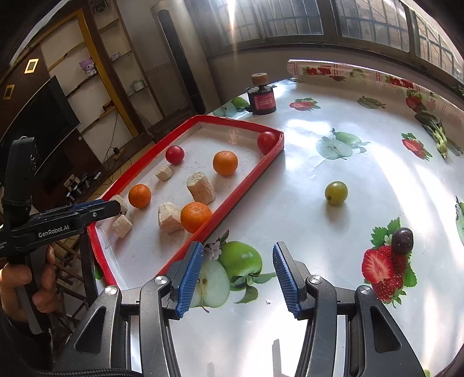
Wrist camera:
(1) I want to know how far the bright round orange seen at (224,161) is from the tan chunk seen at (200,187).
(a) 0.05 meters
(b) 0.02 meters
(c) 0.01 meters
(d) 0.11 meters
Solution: a
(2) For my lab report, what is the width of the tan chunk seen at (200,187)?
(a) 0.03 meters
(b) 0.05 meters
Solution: a
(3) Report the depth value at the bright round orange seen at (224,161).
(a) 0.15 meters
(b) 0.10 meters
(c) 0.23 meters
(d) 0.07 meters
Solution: c
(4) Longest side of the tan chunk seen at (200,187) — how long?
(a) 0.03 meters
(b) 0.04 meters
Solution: b
